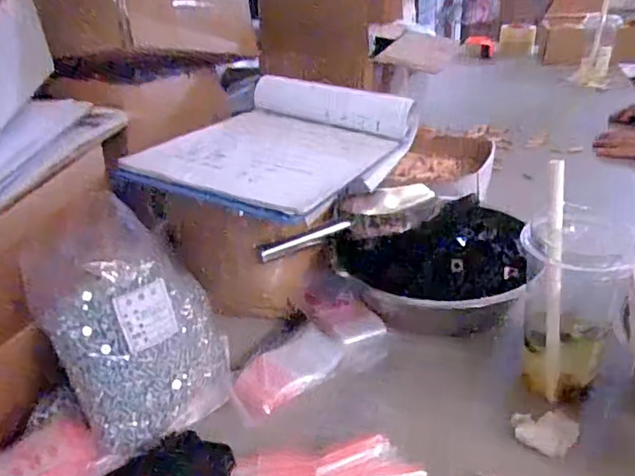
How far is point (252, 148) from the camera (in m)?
0.612
